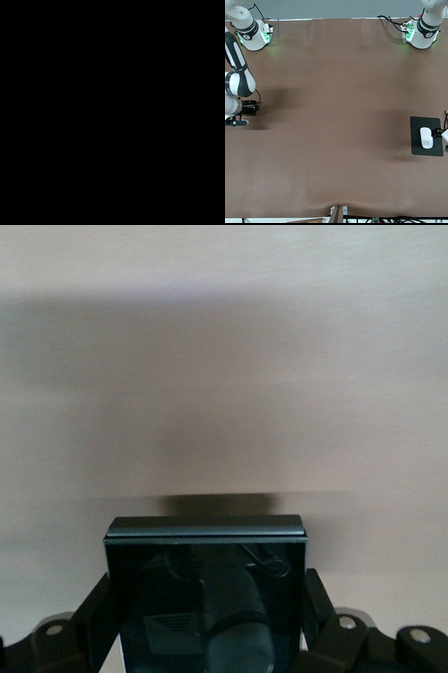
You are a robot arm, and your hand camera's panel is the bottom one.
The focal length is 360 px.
If I'm looking through this camera, how far away is the black glossy phone at (204, 598), in millimeters? Leave out the unit. -> 135
Depth of point (412, 281) from the viewer, in millimeters? Leave out the unit. -> 122
What is the distance between the camera and point (158, 530), in millimeters? Leave out the unit. -> 128
